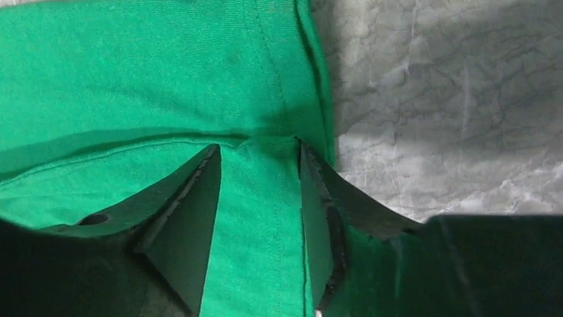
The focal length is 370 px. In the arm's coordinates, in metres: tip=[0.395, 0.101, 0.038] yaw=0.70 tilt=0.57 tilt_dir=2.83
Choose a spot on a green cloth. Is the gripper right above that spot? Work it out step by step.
Green cloth: pixel (95, 92)
Spot straight below the gripper: (269, 141)
Error right in the image: about -0.093 m
Error up in the image: about 0.012 m
Image right, in the arm's axes = (cos(yaw), sin(yaw)) = (cos(0.70), sin(0.70)) = (0.765, 0.644)
Image up, in the arm's axes = (-sin(yaw), cos(yaw)) = (-0.644, 0.765)
Move = error right * image right + error up * image up = -0.093 * (0.765, 0.644) + 0.012 * (-0.644, 0.765) = (-0.079, -0.051) m
New position = tip + move = (0.395, 0.101) + (-0.079, -0.051) = (0.316, 0.050) m
Distance to move = sqrt((-0.079)^2 + (-0.051)^2) = 0.094 m
Lined up (within 0.02 m)? 0.094 >= 0.02, so no
